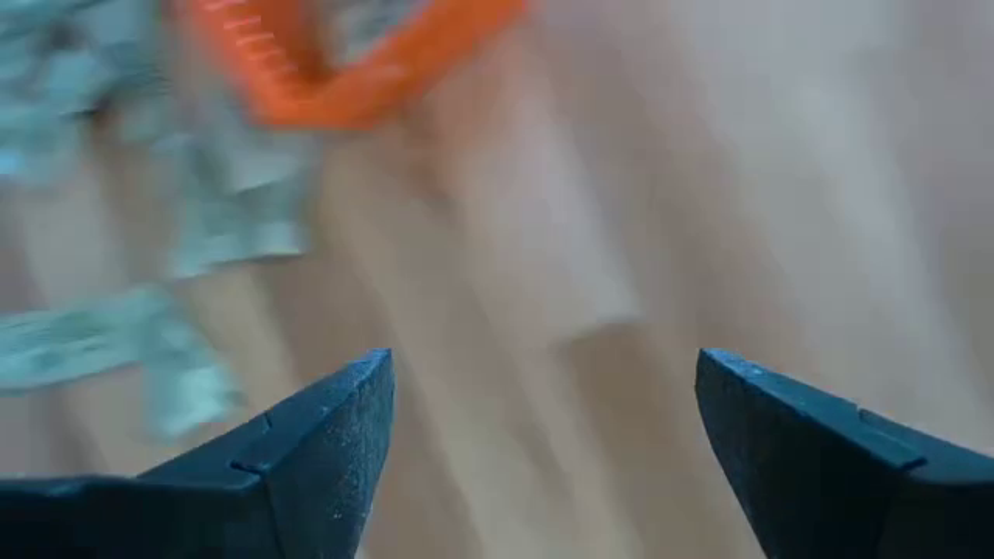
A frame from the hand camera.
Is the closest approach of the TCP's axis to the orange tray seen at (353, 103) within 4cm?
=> No
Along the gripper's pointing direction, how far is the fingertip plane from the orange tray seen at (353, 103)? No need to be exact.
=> 9cm
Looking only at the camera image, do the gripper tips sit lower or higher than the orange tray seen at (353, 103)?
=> Lower
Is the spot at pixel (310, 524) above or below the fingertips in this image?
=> Below
